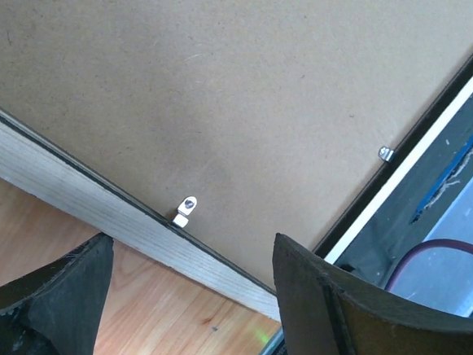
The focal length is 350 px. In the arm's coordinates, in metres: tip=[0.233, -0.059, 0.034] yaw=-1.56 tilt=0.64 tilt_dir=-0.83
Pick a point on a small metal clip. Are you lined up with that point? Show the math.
Small metal clip: at (185, 208)
Going straight down, the gripper lands at: (167, 214)
Offset right in the picture ≈ 0.010 m
Offset up in the picture ≈ 0.002 m
Picture right, in the arm's axes = (cos(yaw), sin(yaw)) = (cos(-1.56), sin(-1.56)) = (0.011, -1.000)
Picture up, in the arm's axes = (-sin(yaw), cos(yaw)) = (1.000, 0.011)
Move = offset right × picture right + offset up × picture up = 0.010 × (0.011, -1.000) + 0.002 × (1.000, 0.011) = (0.002, -0.010) m
Target = tip + move = (0.233, -0.059) + (0.002, -0.010) = (0.235, -0.069) m
Distance to move = √(0.002² + (-0.010)²) = 0.010 m
Lined up (within 0.02 m)? 0.010 < 0.02, so yes
